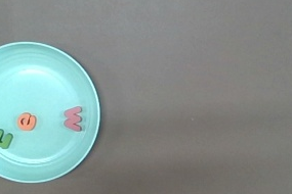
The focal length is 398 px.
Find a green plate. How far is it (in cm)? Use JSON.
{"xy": [29, 79], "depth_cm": 56.3}
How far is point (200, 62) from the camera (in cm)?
55.9
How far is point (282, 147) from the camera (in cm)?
57.4
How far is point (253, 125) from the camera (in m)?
0.57
